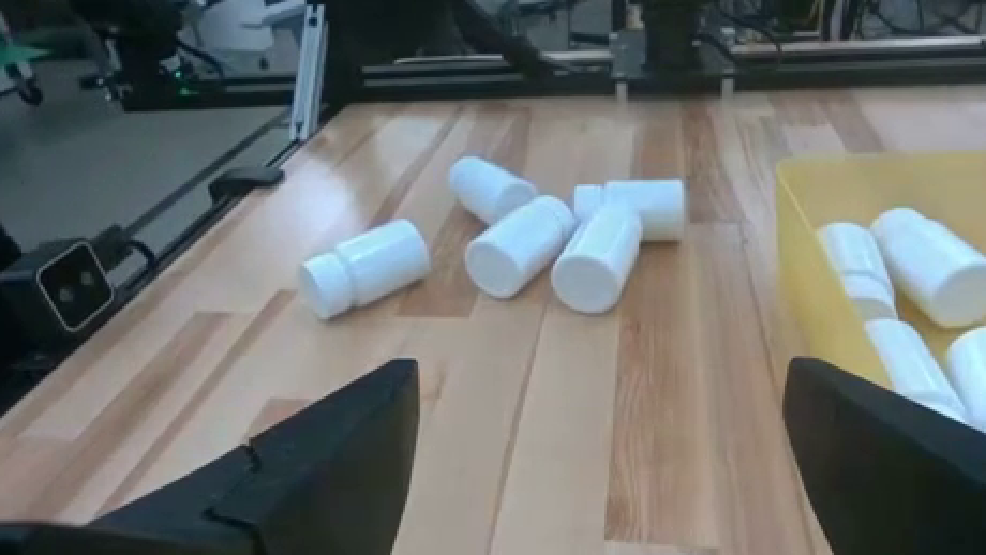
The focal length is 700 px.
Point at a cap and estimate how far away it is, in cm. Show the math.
Position in the image: (329, 286)
Edges: (313, 258), (340, 312)
Size in the image = sqrt((340 - 313)**2 + (312 - 258)**2) = 60 px
True size ~ 3.4 cm
Distance from the camera = focal length * true size / size in the image = 700 * 3.4 / 60 = 39.7 cm
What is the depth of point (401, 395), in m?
0.09
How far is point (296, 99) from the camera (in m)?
0.70
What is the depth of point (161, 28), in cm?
80.1
